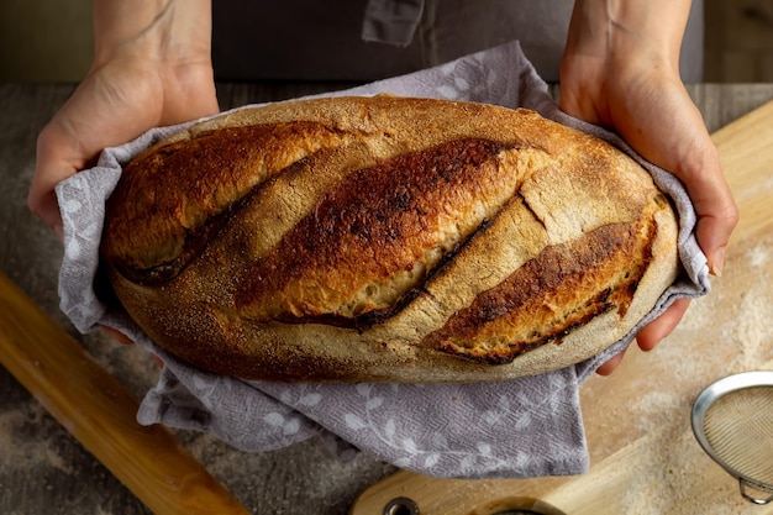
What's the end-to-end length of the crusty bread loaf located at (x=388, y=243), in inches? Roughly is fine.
approx. 12in
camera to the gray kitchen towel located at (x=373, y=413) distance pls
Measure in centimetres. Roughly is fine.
approx. 91cm
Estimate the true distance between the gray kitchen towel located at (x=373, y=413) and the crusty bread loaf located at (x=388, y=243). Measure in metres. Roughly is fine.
approx. 0.12m
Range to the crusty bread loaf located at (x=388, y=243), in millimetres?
approx. 847mm
